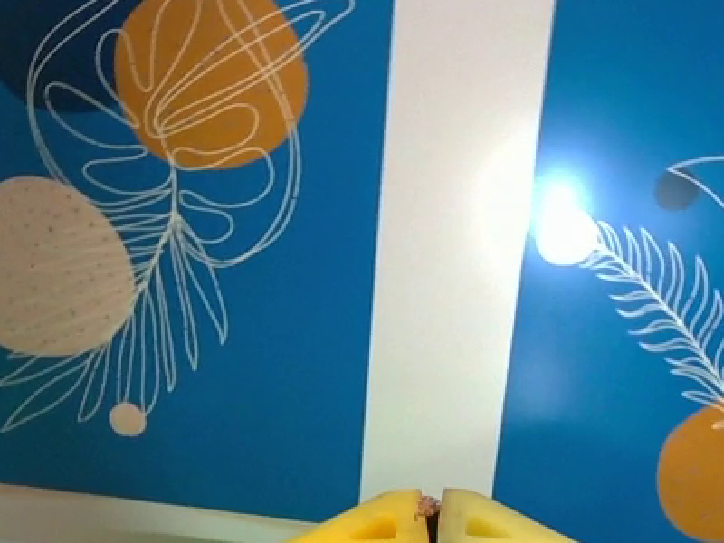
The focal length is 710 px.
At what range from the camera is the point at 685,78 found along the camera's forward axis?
0.533 meters

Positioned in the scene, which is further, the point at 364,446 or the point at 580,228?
the point at 364,446

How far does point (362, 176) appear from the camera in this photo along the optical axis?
0.596 meters

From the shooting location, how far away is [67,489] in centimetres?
72.7

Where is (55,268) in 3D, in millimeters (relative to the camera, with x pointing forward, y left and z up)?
(663, 275, 2)

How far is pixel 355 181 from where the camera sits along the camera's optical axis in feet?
1.963

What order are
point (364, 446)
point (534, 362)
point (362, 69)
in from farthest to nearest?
point (364, 446), point (534, 362), point (362, 69)

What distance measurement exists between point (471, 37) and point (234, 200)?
0.785 feet

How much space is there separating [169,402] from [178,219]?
177 millimetres

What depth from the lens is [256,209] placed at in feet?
2.029

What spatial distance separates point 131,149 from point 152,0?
0.122 m

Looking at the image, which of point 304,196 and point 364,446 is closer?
point 304,196

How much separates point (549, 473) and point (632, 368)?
0.126m

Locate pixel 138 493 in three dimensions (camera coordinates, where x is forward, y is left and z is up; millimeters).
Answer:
(716, 218, -218)

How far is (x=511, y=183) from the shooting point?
22.72 inches

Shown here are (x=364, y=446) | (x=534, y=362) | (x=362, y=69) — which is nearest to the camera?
(x=362, y=69)

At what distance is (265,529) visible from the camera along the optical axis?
70.5 centimetres

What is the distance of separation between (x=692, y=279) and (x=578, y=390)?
13.6cm

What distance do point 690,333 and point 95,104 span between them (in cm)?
54.1

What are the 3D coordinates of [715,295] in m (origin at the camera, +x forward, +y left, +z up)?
(0.573, -0.297, -0.021)

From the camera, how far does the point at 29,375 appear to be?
27.50 inches

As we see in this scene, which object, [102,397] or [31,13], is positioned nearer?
[31,13]

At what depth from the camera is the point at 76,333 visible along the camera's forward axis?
2.226 feet
